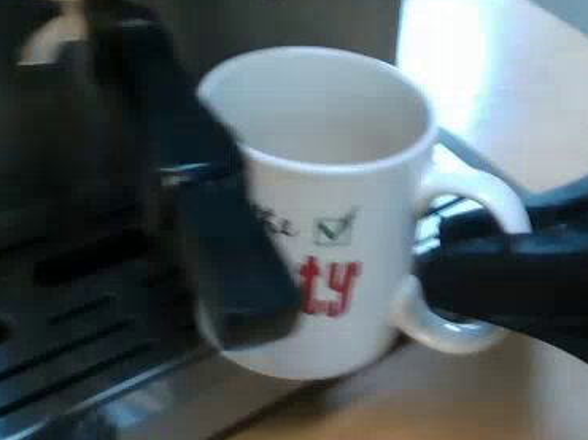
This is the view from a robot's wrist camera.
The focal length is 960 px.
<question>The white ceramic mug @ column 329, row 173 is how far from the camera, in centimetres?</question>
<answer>around 29 cm</answer>
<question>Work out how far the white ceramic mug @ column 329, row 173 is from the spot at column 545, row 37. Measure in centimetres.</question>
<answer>around 51 cm</answer>
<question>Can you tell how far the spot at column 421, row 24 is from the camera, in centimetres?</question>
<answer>around 74 cm</answer>
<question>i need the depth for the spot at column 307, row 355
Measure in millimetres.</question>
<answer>around 339 mm</answer>
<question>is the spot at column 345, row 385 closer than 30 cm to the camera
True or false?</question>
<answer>false</answer>
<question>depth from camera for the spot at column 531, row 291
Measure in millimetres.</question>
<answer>around 292 mm</answer>
